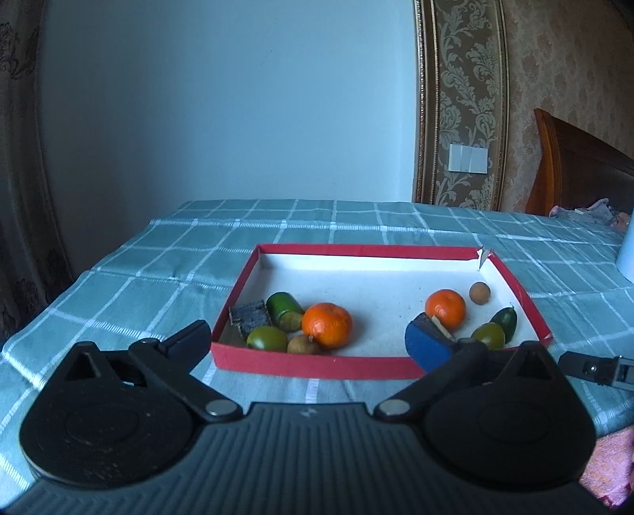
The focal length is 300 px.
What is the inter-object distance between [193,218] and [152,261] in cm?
16.9

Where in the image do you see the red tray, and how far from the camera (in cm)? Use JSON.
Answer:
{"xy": [317, 363], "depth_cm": 21.3}

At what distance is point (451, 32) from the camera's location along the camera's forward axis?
2.169 ft

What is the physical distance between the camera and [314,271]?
381 mm

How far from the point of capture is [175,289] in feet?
1.138

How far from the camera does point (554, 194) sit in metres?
0.860

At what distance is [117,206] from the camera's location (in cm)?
80.5

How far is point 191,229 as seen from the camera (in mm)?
536

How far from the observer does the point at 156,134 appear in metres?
0.750

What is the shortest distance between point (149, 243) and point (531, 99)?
1411mm

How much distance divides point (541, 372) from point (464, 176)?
0.969m

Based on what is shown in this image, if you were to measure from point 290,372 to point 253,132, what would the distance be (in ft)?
2.438

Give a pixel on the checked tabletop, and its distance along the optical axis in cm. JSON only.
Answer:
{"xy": [159, 262], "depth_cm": 41.4}

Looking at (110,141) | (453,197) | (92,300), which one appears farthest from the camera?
(453,197)

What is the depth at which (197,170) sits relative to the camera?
81.9 centimetres

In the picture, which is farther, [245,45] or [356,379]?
[245,45]

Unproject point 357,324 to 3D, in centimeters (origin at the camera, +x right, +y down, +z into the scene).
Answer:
(4.9, 7.3, 28.9)

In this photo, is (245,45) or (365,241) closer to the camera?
(365,241)

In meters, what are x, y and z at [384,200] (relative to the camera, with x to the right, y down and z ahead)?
(0.256, -0.171, 0.955)
